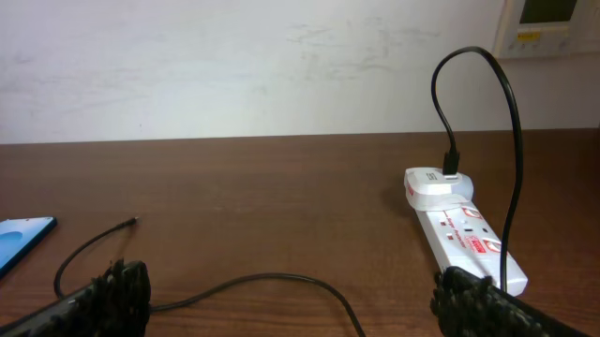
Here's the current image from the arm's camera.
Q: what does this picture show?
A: a brown wooden table with a white power strip, a white adapter plugged into it and a black cable, with two dark gripper fingers at the bottom edge.
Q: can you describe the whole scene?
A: a brown table stands against a pale wall, with a white power strip and adapter on the right and a black cable standing up out of the adapter. more black cable lies across the table, and part of a light blue object shows at the left edge. two dark, bumpy gripper fingers reach in from the bottom corners, and a white device with a dark screen is at the top right.
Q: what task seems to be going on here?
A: it looks like plugging a black cable into, or unplugging it from, a white adapter on a power strip.
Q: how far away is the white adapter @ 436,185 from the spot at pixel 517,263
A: 10.4 cm.
